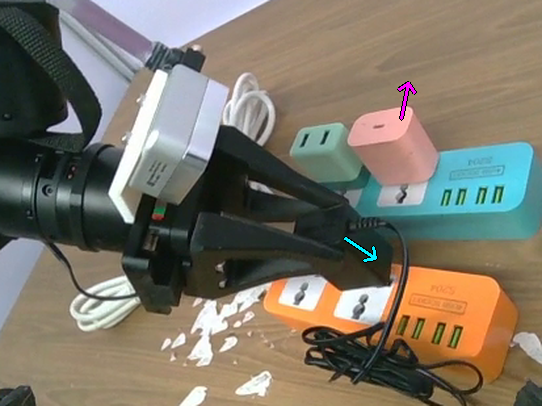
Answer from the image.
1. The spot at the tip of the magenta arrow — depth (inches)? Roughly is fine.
18 inches.
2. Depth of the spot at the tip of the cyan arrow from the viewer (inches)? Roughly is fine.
11 inches.
